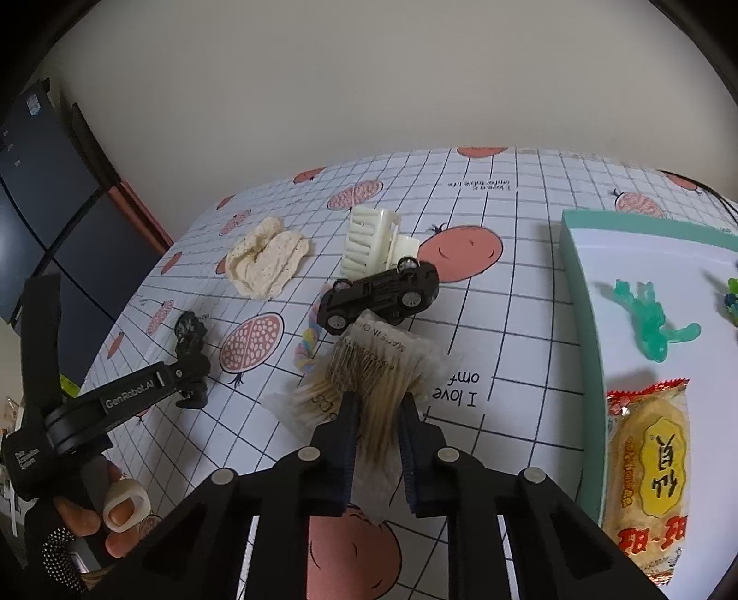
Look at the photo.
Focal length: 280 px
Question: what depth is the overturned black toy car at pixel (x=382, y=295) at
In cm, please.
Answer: Estimated at 15.6 centimetres.

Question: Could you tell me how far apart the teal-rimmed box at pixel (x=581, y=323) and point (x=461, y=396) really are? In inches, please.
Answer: Approximately 3.1 inches.

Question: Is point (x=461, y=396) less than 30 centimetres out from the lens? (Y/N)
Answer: Y.

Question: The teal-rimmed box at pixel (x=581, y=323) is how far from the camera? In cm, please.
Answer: I'd say 12.6 centimetres.

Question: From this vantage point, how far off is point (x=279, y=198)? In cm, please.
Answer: Looks like 42.4 centimetres.

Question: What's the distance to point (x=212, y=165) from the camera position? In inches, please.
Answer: Roughly 24.2 inches from the viewpoint.

